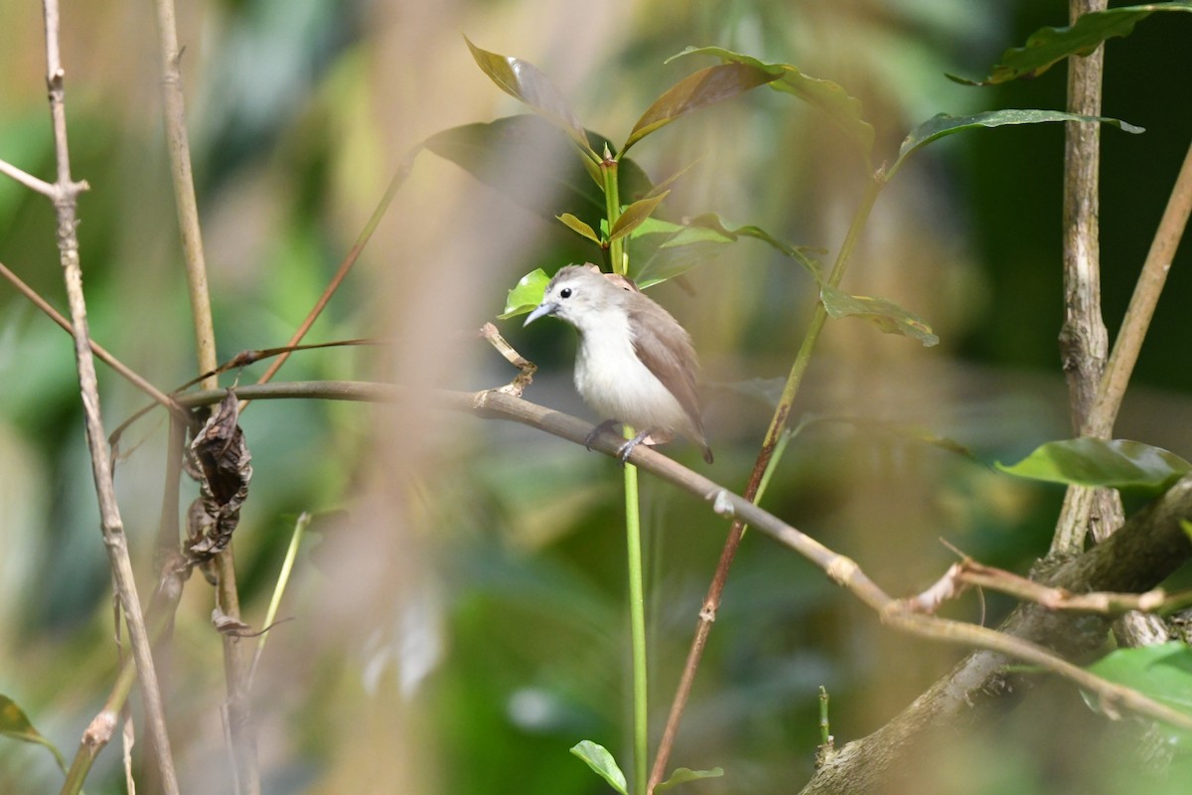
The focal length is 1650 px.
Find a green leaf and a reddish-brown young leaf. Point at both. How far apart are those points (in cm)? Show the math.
Green leaf: at (987, 121), depth ≈ 55.0 cm
Reddish-brown young leaf: at (697, 95), depth ≈ 55.5 cm
Gap in the image plane ≈ 9.7 cm
Depth gap = 55.5 − 55.0 = 0.5 cm
Straight-line distance = √(gap in the image plane² + depth gap²) = √(9.7² + 0.5²) = 9.7 cm
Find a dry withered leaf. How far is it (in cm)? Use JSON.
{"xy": [219, 480], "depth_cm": 58.1}
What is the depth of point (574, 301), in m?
0.831
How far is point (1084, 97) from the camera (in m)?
0.630
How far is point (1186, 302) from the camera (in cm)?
87.1
